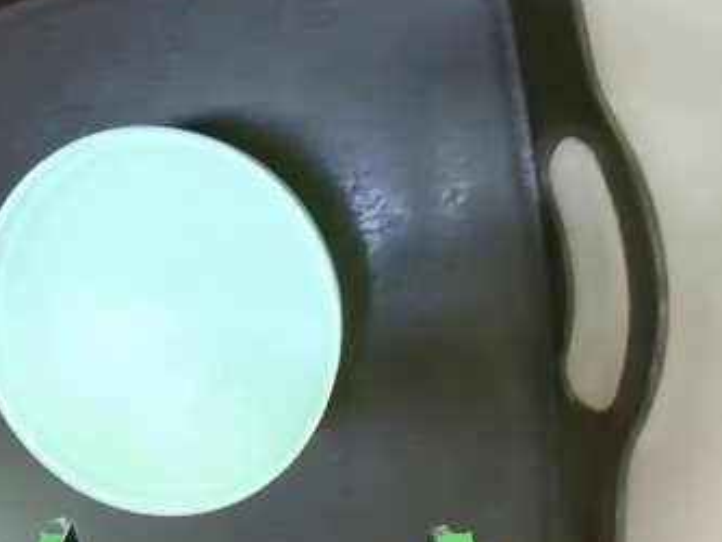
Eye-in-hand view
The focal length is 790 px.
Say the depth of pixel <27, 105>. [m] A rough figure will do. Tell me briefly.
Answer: 0.27 m from the camera.
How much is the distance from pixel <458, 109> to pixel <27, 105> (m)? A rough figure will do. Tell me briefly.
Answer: Straight line: 0.15 m.
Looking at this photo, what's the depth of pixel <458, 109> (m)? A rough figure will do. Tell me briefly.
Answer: Depth: 0.25 m.
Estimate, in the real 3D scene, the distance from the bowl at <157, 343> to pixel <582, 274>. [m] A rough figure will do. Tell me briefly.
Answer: Somewhere around 0.14 m.
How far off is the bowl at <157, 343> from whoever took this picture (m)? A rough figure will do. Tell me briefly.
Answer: Approximately 0.26 m.
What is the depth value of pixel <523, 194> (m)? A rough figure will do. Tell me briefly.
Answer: Roughly 0.25 m from the viewpoint.
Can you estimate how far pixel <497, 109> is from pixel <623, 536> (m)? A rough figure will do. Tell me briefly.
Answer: Approximately 0.15 m.
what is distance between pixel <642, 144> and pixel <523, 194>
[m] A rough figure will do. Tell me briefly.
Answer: Around 0.04 m, point to point.
